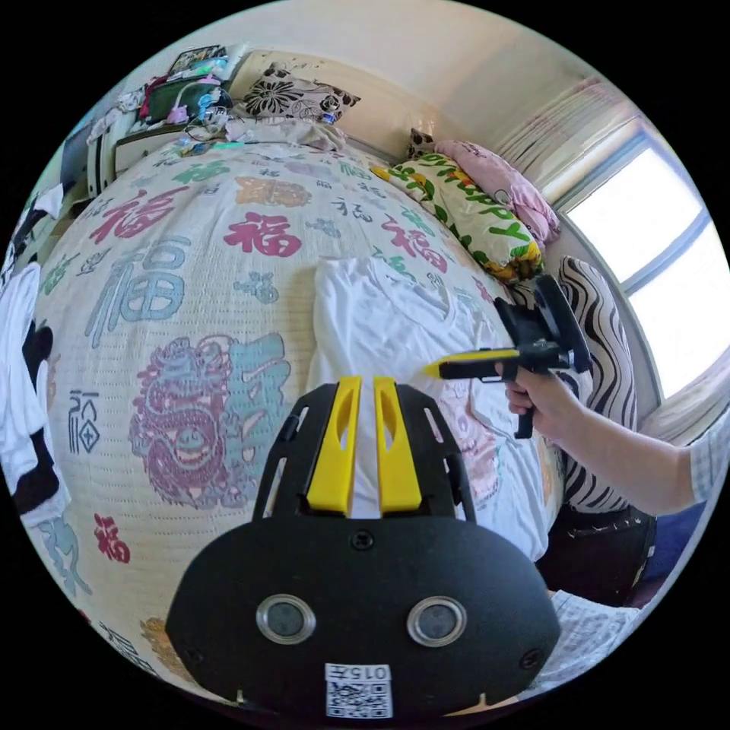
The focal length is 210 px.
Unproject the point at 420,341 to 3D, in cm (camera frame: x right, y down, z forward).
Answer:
(7.3, -4.5, 30.5)

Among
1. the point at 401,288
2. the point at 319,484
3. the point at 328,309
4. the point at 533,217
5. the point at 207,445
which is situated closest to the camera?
the point at 319,484

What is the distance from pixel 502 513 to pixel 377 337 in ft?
1.105

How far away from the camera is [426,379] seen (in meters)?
0.282

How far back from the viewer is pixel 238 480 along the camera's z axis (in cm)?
14.2

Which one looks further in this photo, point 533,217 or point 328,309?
point 533,217

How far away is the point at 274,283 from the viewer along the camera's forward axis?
0.232 m

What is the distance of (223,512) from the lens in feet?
0.409

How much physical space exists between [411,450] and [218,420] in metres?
0.164

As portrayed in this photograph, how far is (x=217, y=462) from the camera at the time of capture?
0.139 m

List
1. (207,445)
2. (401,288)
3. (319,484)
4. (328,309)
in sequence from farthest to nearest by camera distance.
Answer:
(401,288)
(328,309)
(207,445)
(319,484)

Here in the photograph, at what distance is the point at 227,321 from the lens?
7.36 inches

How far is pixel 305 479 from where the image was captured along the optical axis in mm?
66

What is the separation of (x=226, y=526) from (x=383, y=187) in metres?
0.954

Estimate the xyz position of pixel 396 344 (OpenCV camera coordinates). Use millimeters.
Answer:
(35, -38, 279)

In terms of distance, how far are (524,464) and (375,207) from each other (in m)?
0.697

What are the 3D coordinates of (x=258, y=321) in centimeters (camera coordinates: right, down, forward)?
(-11.8, -5.5, 20.5)

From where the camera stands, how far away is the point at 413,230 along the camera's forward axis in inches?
19.94

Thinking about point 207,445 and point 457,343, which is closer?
point 207,445

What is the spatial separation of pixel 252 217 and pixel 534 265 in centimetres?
108.6

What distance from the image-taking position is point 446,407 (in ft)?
0.929

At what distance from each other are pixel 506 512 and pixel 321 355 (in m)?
0.371

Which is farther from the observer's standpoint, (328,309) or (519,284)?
(519,284)
